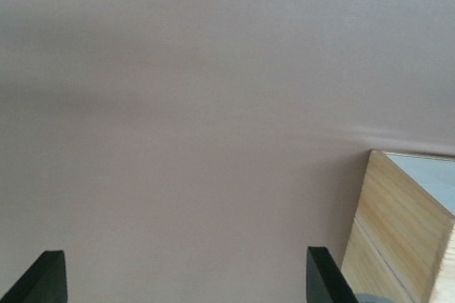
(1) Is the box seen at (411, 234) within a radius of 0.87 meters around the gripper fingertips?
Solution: yes
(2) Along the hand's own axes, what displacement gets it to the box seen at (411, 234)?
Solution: right by 0.244 meters, down by 0.122 meters and forward by 0.309 meters
